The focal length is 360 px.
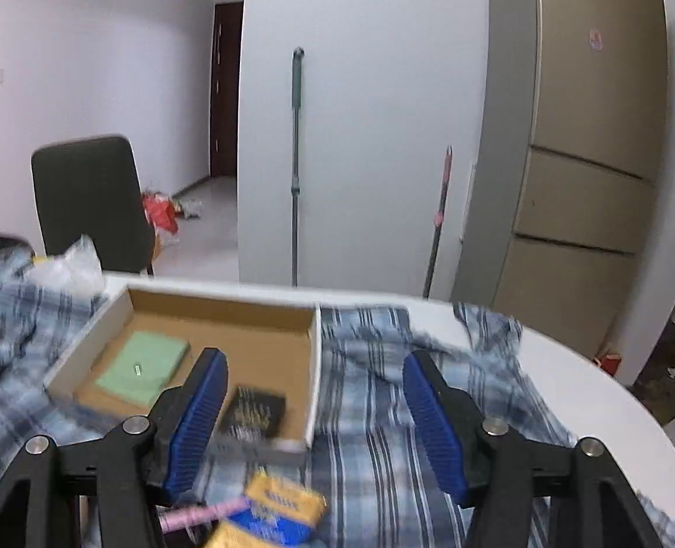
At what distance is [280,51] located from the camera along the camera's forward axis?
1.159 metres

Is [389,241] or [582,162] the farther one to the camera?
[389,241]

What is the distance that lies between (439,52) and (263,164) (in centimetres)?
82.7

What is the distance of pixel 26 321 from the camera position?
0.982 ft

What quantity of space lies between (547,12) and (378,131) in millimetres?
780

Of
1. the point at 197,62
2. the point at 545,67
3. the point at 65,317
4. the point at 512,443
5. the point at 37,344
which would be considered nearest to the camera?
the point at 512,443

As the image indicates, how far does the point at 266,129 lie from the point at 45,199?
857mm

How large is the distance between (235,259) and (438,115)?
156.0 cm

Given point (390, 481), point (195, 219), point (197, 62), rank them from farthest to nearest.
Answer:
1. point (197, 62)
2. point (195, 219)
3. point (390, 481)

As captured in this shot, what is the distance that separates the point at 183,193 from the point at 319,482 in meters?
3.701

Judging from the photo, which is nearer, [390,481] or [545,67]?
[390,481]

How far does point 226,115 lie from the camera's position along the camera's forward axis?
12.093 ft

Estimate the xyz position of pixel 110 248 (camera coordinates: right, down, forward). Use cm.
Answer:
(-75.4, -7.9, 102.0)

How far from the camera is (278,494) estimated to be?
219mm

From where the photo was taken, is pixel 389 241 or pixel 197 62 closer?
pixel 389 241

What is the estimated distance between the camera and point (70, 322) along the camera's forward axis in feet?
1.098

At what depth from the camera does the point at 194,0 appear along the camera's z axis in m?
2.647

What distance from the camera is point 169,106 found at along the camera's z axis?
2.785 meters

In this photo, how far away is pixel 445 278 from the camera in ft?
5.028

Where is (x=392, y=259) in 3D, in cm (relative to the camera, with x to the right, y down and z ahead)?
(23.3, -6.1, 150.5)

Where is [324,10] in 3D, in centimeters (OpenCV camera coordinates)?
(-2.8, -98.4, 107.8)

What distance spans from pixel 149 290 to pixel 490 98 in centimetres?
125.6

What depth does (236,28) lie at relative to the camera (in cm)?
321.0
